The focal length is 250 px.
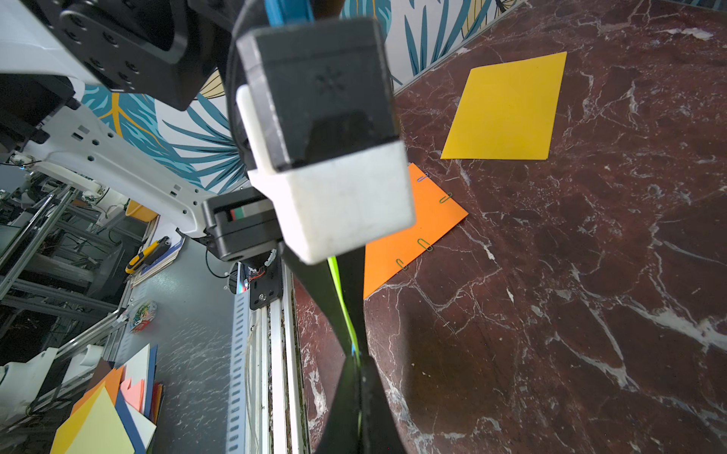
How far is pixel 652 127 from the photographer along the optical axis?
1.004 feet

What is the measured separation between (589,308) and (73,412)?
0.912 meters

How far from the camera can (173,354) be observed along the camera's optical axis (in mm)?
522

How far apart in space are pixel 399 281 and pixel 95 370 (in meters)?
0.708

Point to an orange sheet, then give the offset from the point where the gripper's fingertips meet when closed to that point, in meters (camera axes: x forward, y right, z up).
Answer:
[425,220], offset (0.300, 0.105, 0.056)

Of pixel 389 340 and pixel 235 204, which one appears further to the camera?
pixel 389 340

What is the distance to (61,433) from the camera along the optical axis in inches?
20.19

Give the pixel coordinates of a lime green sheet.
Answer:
(337,282)

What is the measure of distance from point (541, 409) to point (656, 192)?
248 mm

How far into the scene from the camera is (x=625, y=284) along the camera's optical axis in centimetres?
25.3

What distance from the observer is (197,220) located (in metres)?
0.373

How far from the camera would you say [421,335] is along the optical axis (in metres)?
0.321

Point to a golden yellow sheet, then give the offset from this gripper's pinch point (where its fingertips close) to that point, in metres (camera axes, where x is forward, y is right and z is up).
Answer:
(507, 106), offset (0.328, 0.250, 0.232)

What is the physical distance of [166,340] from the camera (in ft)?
1.816

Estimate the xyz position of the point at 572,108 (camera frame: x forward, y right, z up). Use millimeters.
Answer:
(367, 310, 154)

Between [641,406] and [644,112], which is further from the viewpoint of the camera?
[644,112]

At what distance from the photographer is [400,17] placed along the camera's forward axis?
566 millimetres

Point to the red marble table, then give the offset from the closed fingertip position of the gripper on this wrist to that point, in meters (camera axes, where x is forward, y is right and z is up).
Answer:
[570,314], offset (0.167, 0.219, -0.037)

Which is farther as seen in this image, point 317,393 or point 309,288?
point 317,393

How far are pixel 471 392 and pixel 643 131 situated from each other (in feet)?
1.167

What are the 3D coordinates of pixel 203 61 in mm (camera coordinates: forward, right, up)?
(155, -93, 92)
